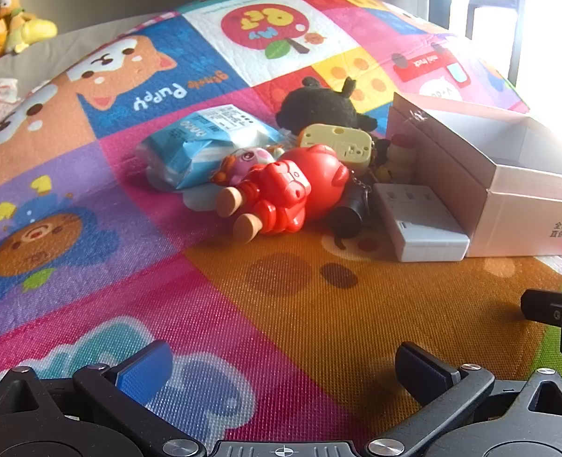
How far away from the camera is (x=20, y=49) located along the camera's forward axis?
845mm

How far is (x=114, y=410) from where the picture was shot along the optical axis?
0.226 feet

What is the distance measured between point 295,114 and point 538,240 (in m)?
0.236

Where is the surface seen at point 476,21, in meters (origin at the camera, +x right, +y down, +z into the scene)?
(1.798, -1.982, 2.454)

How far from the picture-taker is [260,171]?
0.683 ft

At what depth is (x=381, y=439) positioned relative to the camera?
0.062 metres

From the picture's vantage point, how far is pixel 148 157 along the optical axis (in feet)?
0.959

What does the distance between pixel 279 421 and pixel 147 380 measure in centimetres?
5.5

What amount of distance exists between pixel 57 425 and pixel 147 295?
5.12 inches

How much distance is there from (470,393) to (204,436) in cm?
10.0

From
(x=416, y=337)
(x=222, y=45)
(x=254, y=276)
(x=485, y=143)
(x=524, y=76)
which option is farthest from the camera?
(x=524, y=76)

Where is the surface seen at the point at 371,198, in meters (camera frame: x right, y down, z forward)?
(0.068, -0.023, 0.257)

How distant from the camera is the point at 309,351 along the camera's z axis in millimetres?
154

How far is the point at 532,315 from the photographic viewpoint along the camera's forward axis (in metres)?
0.157

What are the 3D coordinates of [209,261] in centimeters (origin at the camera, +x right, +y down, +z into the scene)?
(-4.3, 2.0, 20.9)

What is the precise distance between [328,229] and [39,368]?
0.198 m

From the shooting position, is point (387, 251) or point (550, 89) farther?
point (550, 89)

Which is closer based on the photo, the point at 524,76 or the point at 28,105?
the point at 28,105

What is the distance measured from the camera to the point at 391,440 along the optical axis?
0.199 ft

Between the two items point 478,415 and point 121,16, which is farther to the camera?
point 121,16

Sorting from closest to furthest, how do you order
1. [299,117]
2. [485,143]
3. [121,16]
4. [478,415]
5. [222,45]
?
[478,415] < [299,117] < [485,143] < [222,45] < [121,16]

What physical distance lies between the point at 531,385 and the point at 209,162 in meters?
0.264

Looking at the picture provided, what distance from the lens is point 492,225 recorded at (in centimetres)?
19.7
